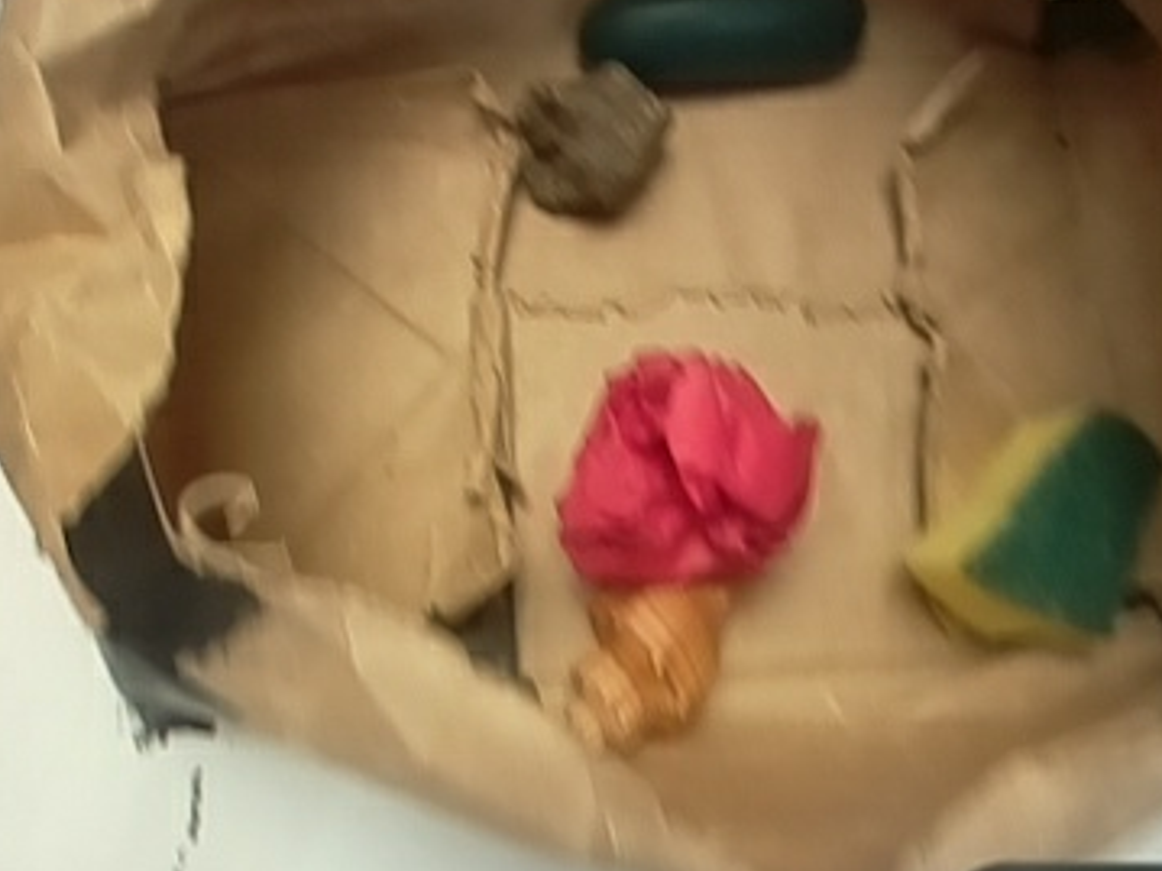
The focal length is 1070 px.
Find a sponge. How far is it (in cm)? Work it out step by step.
Location: (1027, 565)
Edges: (974, 634), (1144, 435)
Apparent span = sqrt((1144 - 974)**2 + (634 - 435)**2) = 262 px
True span ~ 5.9 cm
Distance = focal length * true span / apparent span = 1070 * 5.9 / 262 = 24.1 cm
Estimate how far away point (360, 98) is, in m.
0.27
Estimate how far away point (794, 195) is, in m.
0.27
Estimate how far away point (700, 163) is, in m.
0.28
